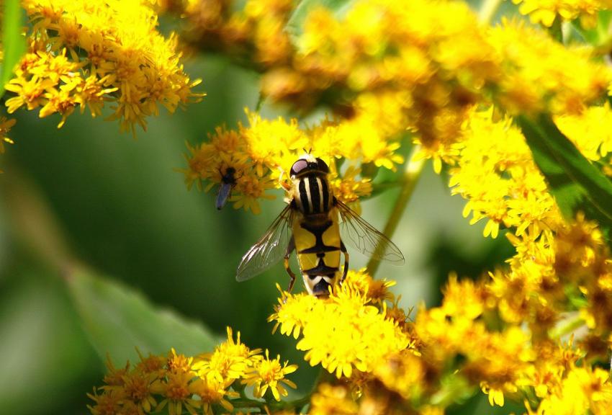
Measure the width of the hoverfly at [315, 233] from the image. Reply in plain English.
15 millimeters wide.

How long do you think the yellow flower cluster at [276, 158] is? Reply in plain English.
Around 23 millimeters, longest side.

